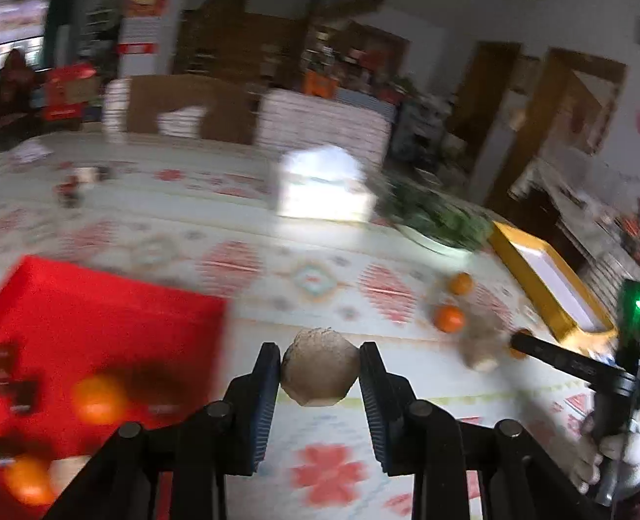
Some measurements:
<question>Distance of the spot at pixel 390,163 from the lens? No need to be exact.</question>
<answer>Roughly 3.30 meters</answer>
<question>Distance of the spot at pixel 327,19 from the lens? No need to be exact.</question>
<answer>Roughly 3.34 meters</answer>
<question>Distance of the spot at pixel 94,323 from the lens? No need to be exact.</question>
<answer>Roughly 0.20 meters</answer>
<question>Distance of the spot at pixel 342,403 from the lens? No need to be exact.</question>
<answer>Roughly 0.22 meters</answer>
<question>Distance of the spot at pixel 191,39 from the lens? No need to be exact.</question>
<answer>Roughly 2.60 meters</answer>
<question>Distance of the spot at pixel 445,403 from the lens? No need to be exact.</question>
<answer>Roughly 0.24 meters</answer>
